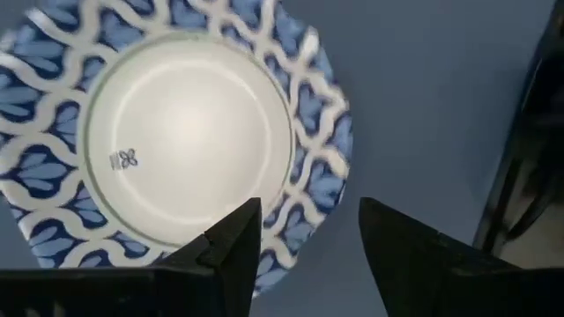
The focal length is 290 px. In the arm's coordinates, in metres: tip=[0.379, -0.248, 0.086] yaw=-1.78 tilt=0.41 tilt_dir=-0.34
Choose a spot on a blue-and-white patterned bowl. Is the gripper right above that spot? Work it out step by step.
Blue-and-white patterned bowl: at (79, 38)
Going straight down, the gripper lands at: (295, 198)
Error right in the picture ~ -0.107 m
Error up in the picture ~ 0.080 m
Picture right, in the arm's axes = (cos(yaw), sin(yaw)) = (cos(-1.78), sin(-1.78)) = (-0.208, -0.978)
Picture up, in the arm's axes = (-sin(yaw), cos(yaw)) = (0.978, -0.208)
Move = error right * picture right + error up * picture up = -0.107 * (-0.208, -0.978) + 0.080 * (0.978, -0.208) = (0.100, 0.088) m
Goal = tip + move = (0.379, -0.248) + (0.100, 0.088) = (0.479, -0.160) m
Length of the move = sqrt(0.100**2 + 0.088**2) = 0.133 m
Lined up (within 0.02 m)? 0.133 >= 0.02, so no
